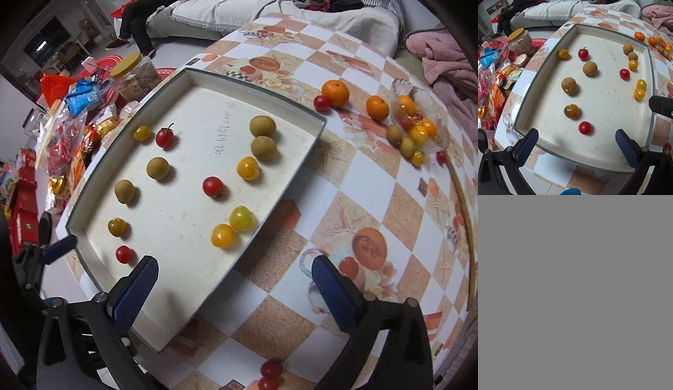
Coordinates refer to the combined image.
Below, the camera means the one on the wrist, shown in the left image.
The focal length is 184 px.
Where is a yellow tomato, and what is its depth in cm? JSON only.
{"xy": [222, 236], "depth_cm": 15.7}
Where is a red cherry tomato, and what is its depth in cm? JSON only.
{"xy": [124, 254], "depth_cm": 17.0}
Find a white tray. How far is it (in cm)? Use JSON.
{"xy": [183, 280], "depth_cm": 17.1}
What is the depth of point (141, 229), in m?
0.189
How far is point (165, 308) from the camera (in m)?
0.166
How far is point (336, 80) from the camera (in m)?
0.171
